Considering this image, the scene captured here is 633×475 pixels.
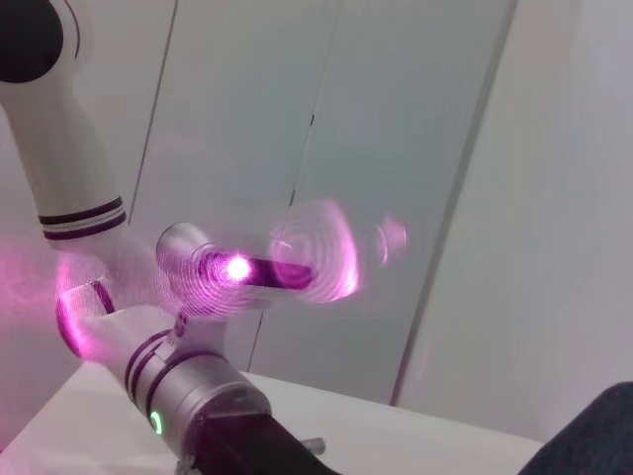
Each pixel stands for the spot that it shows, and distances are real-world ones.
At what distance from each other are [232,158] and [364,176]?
26.8cm

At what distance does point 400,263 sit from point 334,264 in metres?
0.135

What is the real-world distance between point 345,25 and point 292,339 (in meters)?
0.646

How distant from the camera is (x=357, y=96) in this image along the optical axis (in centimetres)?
119.5

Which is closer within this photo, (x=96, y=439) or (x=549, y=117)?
(x=96, y=439)

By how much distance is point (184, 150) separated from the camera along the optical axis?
1188mm

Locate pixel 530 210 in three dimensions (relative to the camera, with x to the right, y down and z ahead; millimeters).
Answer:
(311, -44, 905)

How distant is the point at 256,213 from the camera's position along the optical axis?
121.9cm

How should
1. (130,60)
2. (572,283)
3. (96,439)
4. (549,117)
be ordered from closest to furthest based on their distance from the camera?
(96,439) < (572,283) < (549,117) < (130,60)

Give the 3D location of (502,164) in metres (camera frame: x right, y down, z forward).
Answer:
(0.310, -0.129, 1.038)

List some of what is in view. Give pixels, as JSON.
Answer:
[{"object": "bag", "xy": [593, 435]}]

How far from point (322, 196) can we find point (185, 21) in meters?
0.428

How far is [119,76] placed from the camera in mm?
1162

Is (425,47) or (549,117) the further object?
(425,47)

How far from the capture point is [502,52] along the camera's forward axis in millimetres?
1158

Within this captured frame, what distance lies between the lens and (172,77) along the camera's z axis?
3.836 feet

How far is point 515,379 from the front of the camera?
83.6 cm

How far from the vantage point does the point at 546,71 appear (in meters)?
0.960
